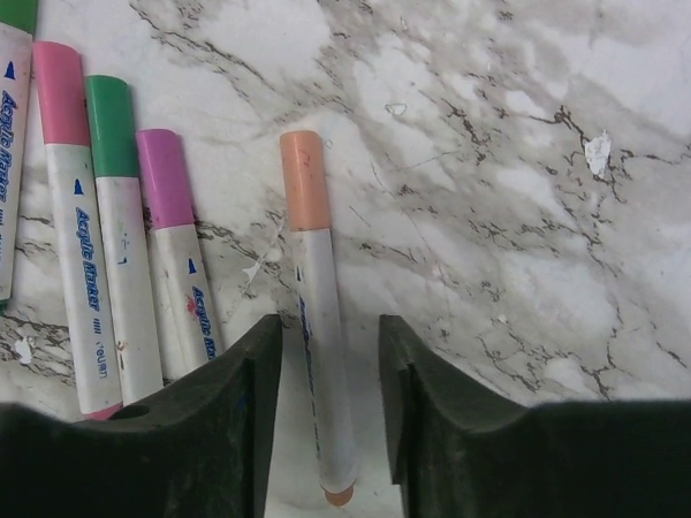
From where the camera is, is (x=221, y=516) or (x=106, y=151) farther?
(x=106, y=151)

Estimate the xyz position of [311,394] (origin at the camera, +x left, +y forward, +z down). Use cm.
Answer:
(1.1, 15.1, 4.5)

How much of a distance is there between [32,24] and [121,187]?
2.30 inches

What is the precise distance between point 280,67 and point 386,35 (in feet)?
0.11

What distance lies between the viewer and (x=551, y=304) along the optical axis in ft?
0.49

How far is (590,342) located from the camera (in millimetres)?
151

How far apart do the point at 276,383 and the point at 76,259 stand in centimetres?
7.5

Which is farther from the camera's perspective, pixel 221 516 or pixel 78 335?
pixel 78 335

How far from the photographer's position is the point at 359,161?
14.7cm

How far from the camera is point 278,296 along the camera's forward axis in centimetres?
15.3

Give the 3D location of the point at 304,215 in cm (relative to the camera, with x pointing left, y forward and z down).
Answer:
(1.2, 13.9, -1.3)

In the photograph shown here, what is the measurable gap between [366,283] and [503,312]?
0.05 m

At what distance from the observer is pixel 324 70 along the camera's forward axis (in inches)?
5.69

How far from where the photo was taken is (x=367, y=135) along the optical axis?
5.75 inches

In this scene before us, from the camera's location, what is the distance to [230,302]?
154 millimetres

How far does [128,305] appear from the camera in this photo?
144mm

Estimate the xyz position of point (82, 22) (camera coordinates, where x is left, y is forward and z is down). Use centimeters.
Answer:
(8.4, 14.5, -7.5)

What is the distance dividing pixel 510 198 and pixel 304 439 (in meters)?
0.11

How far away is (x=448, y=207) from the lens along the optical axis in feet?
0.48

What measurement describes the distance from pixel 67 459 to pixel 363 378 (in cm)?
12.1

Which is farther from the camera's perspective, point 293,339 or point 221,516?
point 293,339
